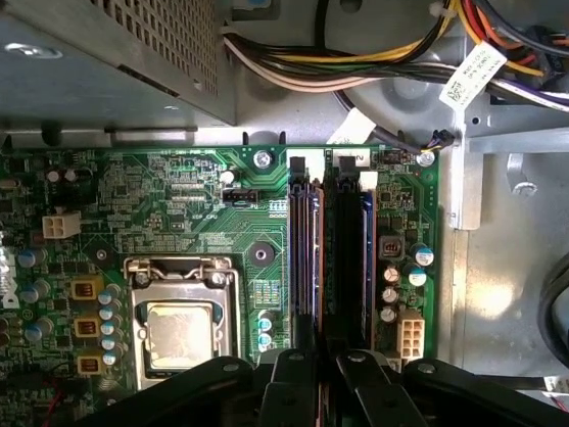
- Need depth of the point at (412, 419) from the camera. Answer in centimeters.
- That's 8.0 centimeters.
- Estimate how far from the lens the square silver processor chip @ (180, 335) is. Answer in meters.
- Approximately 0.188 meters.
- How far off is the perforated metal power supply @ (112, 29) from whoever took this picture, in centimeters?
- It's roughly 6.2 centimeters from the lens.
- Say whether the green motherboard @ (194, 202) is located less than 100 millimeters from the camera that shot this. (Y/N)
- N
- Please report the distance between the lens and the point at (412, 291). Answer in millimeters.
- It's roughly 185 millimeters from the lens.
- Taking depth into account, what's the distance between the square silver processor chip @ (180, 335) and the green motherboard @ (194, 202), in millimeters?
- Roughly 62 millimeters.
